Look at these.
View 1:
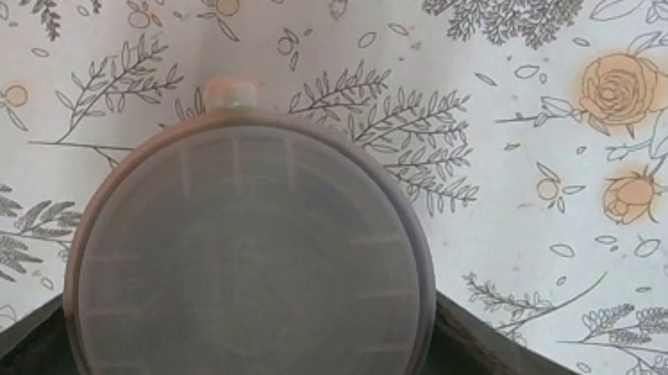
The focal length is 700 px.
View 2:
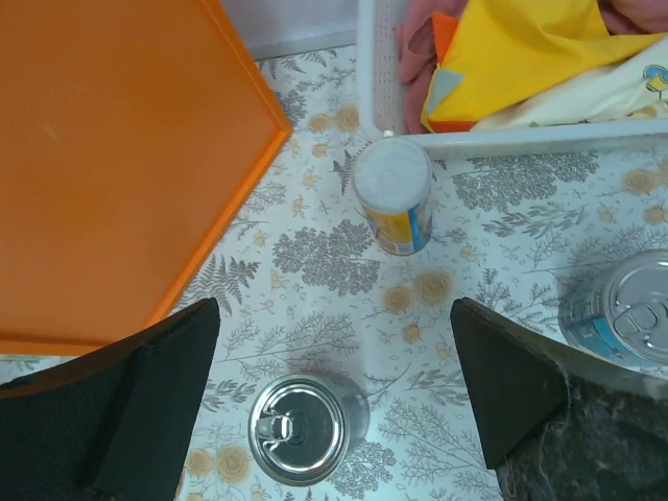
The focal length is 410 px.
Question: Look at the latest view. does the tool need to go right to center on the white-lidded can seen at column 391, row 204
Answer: Yes

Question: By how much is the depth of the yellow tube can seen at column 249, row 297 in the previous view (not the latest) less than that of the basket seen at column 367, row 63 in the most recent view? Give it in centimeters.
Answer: 28.6 cm

